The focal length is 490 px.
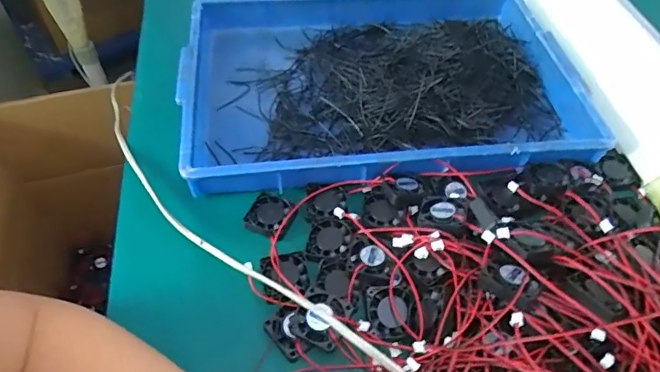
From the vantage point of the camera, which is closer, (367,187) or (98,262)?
(367,187)

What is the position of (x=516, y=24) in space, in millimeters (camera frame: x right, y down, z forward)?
(241, -208, 631)

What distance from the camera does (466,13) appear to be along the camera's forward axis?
685 millimetres

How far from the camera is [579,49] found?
2.057 feet

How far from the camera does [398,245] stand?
16.60 inches

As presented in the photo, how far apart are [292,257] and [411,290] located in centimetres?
10.7

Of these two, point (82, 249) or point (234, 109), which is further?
point (82, 249)

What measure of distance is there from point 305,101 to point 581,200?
0.30 meters

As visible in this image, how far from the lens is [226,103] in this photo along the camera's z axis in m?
0.56

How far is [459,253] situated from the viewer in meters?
0.40

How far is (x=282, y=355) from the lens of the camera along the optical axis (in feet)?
1.27

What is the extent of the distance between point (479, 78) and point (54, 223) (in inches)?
36.58

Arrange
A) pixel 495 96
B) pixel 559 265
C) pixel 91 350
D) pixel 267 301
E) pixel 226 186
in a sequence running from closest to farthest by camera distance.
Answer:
1. pixel 91 350
2. pixel 559 265
3. pixel 267 301
4. pixel 226 186
5. pixel 495 96

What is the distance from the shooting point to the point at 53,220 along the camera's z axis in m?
1.05

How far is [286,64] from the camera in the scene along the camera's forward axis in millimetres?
608

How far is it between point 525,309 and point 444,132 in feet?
0.74

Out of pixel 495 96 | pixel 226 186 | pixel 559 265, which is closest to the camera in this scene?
pixel 559 265

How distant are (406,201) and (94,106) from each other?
2.119ft

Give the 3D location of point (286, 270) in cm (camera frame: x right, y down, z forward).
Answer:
(-3.8, 7.3, 42.7)

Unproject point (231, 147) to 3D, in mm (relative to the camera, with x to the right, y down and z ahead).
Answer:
(-104, -40, 517)

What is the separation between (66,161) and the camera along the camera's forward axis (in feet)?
3.14

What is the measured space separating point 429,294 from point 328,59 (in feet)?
1.11

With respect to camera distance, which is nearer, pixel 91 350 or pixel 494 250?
pixel 91 350
